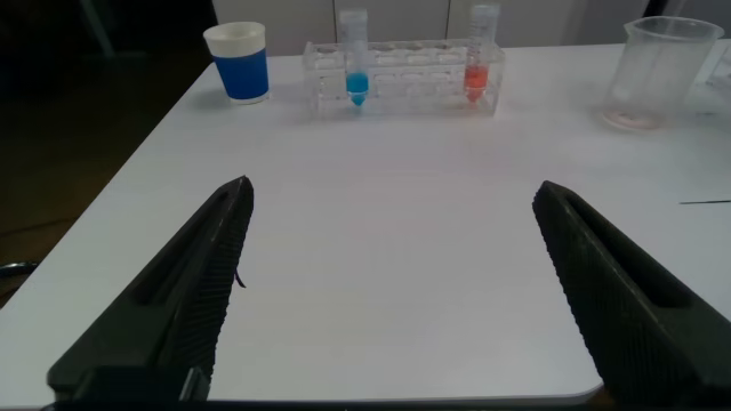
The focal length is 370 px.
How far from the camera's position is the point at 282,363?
0.769 ft

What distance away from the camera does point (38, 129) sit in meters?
2.126

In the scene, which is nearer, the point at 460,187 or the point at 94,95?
the point at 460,187

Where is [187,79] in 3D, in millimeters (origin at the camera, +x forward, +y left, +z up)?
(2569, 1194, 876)

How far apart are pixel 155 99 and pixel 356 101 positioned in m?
2.358

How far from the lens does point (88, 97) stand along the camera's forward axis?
7.944ft

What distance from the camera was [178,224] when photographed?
0.334 metres

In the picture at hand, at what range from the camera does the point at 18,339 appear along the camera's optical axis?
9.95 inches

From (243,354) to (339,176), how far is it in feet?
0.646

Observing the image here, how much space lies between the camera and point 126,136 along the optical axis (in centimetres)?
202.7

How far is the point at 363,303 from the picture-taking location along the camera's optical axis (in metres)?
0.265

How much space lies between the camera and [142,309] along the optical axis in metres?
0.068

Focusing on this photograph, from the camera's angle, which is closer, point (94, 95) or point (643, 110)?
point (643, 110)

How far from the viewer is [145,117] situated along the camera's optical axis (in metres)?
2.182

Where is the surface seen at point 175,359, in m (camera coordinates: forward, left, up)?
(0.064, 0.032, -0.027)

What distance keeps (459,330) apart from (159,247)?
25.1 centimetres

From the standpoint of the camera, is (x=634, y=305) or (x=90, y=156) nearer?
(x=634, y=305)

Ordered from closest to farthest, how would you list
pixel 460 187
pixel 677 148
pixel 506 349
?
pixel 506 349 → pixel 460 187 → pixel 677 148

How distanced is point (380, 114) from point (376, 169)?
0.115 m

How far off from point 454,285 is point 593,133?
28.9cm

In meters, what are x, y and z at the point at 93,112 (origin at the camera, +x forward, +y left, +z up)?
(2.260, 1.641, 0.570)

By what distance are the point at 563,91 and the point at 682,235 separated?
0.274 metres

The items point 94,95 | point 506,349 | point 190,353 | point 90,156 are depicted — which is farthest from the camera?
point 94,95
